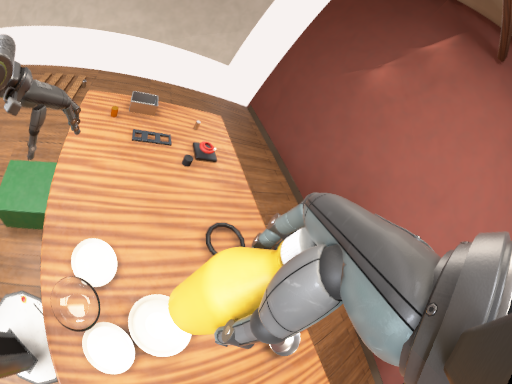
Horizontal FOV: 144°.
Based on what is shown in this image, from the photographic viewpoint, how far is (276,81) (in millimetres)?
3618

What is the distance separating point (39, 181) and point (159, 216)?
1.215 m

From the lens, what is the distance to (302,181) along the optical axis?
308.9 cm

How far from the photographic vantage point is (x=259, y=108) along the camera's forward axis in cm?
398.6

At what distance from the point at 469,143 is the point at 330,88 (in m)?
2.109

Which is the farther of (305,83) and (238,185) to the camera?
(305,83)

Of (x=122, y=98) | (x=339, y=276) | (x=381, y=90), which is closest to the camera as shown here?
(x=339, y=276)

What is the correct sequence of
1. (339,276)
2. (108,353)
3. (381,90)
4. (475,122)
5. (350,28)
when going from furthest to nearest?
1. (350,28)
2. (381,90)
3. (475,122)
4. (108,353)
5. (339,276)

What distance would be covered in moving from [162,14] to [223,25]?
184.2 cm

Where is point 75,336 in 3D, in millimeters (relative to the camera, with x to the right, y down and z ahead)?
(-568, 455, 340)

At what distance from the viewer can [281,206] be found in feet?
9.307

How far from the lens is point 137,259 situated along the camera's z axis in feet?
2.113

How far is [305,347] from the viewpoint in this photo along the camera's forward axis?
0.772 meters

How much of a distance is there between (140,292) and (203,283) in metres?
0.629

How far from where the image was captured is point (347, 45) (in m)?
2.388

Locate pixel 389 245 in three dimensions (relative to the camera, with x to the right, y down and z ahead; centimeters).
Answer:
(4.8, 1.9, 6.1)

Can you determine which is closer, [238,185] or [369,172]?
[238,185]

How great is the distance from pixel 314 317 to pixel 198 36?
6725 mm

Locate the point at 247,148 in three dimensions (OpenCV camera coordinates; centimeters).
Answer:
(-13.8, -70.5, 325.4)

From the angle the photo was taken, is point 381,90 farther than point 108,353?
Yes

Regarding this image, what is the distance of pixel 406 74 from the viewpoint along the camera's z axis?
1.768 metres

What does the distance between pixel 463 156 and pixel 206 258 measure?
2539 millimetres

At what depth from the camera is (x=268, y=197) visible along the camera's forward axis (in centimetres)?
279.3
